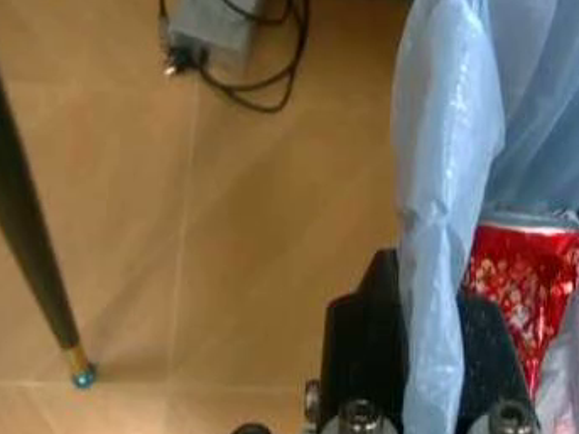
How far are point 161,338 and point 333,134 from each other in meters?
0.39

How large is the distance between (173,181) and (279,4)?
0.34 metres

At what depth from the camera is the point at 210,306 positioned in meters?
0.87

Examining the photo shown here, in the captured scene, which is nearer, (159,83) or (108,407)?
(108,407)

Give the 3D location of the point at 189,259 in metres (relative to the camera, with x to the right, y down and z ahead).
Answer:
(-0.152, 0.051, 0.897)

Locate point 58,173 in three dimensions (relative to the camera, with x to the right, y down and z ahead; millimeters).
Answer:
(-367, -50, 949)

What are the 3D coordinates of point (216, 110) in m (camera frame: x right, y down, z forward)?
(-0.120, -0.137, 0.994)

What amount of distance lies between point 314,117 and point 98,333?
44.5 centimetres

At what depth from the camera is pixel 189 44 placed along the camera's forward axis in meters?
1.01

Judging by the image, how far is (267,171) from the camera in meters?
0.95

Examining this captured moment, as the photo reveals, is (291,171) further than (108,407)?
Yes

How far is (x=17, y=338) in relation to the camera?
0.85 meters

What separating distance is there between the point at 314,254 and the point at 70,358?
37.4cm

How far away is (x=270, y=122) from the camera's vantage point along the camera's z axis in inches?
38.91

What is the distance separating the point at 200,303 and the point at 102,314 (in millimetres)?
144

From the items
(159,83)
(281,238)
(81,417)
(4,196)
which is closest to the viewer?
(4,196)

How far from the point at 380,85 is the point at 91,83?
19.87 inches

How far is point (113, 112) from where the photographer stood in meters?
0.99

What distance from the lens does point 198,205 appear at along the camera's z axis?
3.049 feet

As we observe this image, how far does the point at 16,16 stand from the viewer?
41.73 inches

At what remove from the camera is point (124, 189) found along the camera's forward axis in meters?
0.94

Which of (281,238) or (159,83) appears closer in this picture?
(281,238)

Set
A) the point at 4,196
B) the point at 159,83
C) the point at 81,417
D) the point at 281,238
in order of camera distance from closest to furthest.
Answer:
the point at 4,196, the point at 81,417, the point at 281,238, the point at 159,83
